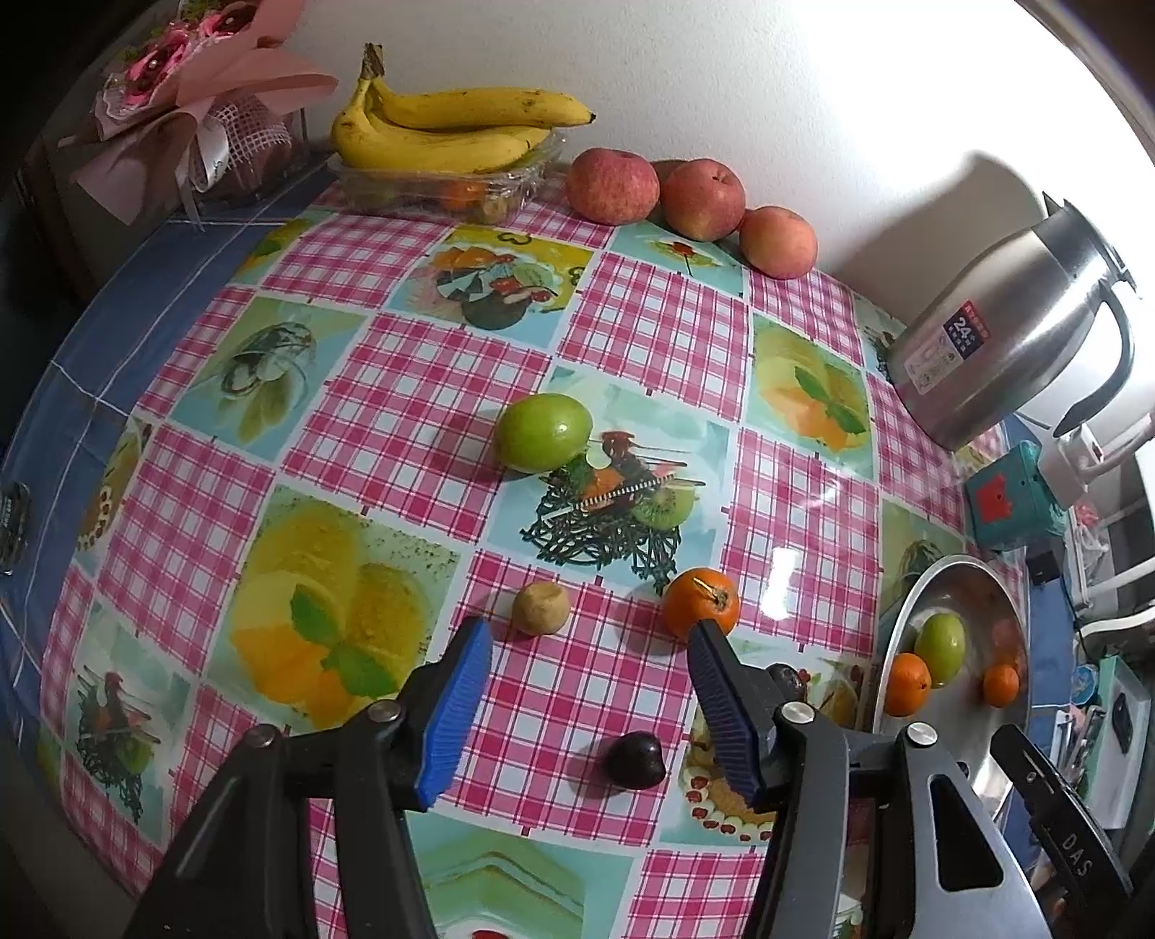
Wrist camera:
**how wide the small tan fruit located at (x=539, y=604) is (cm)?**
About 2.5 centimeters

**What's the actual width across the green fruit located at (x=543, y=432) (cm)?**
About 4.7 centimeters

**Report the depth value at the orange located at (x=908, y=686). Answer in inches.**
About 7.6 inches

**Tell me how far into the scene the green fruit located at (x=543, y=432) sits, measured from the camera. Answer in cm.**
About 20.4 centimeters

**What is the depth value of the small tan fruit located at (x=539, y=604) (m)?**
About 0.186 meters

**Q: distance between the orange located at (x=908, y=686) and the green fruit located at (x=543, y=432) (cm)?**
About 25.0 centimeters

